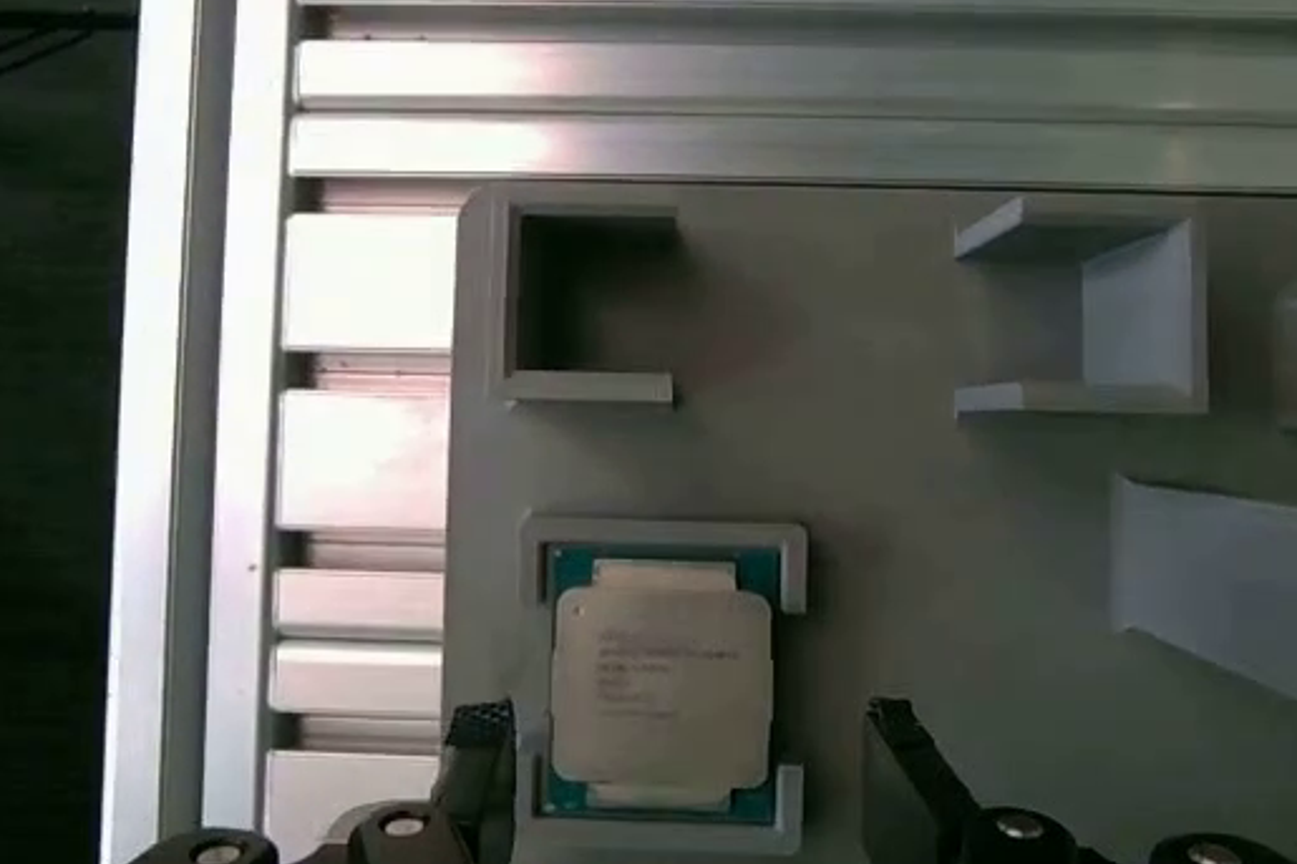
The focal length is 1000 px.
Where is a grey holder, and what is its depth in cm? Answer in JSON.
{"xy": [1111, 275], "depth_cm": 19.9}
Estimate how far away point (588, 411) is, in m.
0.215
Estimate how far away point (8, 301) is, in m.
1.087
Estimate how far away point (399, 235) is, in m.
0.225
